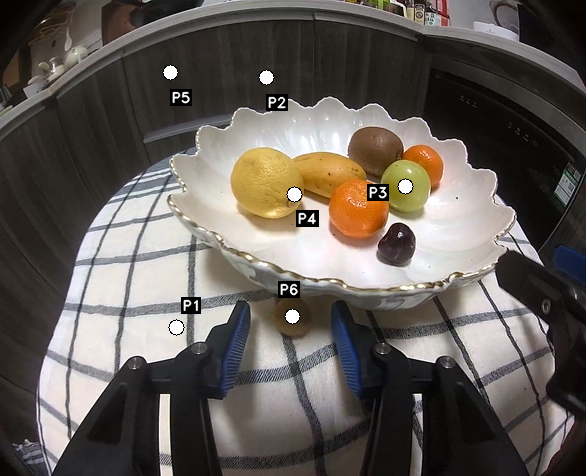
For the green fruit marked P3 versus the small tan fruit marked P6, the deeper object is the green fruit.
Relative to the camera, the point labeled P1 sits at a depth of 13.2 centimetres.
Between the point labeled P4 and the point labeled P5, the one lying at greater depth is the point labeled P5.
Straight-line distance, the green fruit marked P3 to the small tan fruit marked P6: 14.0 centimetres.
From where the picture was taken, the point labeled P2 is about 53.7 centimetres away.
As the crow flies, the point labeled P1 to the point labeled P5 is 73.0 centimetres.
